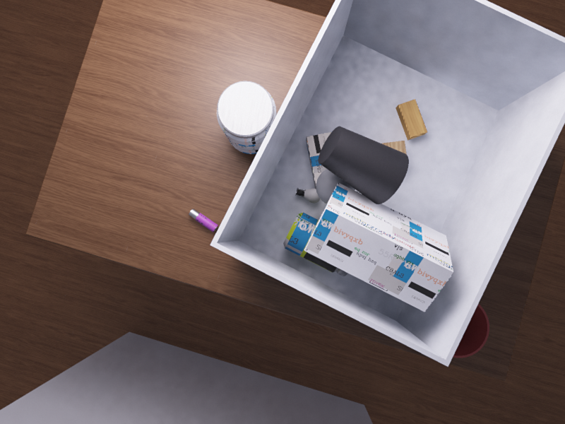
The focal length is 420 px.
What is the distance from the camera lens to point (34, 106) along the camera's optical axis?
152.4 cm

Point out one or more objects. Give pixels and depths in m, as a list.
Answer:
- block (411, 119): 0.690 m
- jar (246, 115): 0.597 m
- cup (364, 164): 0.515 m
- battery (203, 220): 0.693 m

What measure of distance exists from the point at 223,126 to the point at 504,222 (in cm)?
38.2

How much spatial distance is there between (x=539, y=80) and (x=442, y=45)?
0.140m

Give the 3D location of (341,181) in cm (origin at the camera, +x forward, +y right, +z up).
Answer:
(58.7, 8.2, 4.2)

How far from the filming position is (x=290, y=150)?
709 millimetres

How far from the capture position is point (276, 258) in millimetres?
699

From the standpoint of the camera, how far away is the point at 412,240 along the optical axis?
0.510 metres

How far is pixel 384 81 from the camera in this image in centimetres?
71.3

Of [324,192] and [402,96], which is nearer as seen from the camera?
[324,192]

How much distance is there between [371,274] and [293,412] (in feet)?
2.840

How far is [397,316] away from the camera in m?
0.691

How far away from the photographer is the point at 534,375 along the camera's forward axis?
4.753 feet

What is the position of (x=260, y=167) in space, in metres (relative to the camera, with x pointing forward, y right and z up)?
(0.530, -0.028, 0.055)

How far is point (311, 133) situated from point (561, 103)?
0.350m

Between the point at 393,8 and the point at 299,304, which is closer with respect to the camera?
the point at 393,8

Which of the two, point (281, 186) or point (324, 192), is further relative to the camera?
point (281, 186)

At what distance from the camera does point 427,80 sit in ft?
2.338
